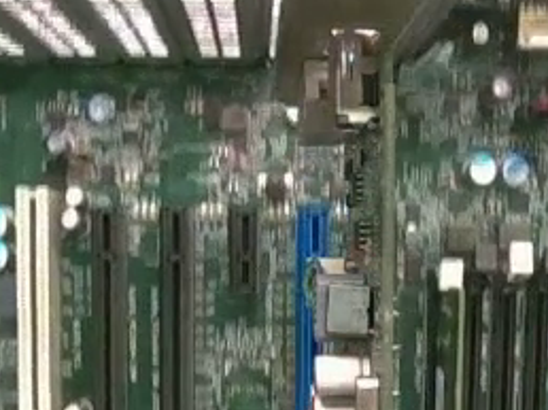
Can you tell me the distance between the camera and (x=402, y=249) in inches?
10.05

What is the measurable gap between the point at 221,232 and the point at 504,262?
8.5 centimetres

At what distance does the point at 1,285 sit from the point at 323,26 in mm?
157

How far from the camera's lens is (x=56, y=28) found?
215 millimetres

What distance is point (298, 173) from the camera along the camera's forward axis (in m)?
0.257

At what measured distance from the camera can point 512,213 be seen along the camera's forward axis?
0.257 meters

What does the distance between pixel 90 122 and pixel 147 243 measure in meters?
0.040

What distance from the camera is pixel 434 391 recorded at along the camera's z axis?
252 mm

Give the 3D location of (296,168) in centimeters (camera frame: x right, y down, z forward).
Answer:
(0.7, -1.0, 25.7)

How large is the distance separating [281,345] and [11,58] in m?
0.116

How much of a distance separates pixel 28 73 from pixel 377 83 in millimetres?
155

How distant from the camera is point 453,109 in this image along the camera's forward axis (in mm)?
258

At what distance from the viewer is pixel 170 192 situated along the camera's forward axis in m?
0.256

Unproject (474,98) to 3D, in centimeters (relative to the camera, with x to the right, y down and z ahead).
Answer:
(6.1, -3.2, 25.8)

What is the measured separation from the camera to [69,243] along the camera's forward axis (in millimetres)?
254

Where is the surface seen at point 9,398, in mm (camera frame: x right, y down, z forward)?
(-81, 59, 252)

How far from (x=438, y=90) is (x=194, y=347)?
108mm

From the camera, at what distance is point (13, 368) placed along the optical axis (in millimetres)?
252
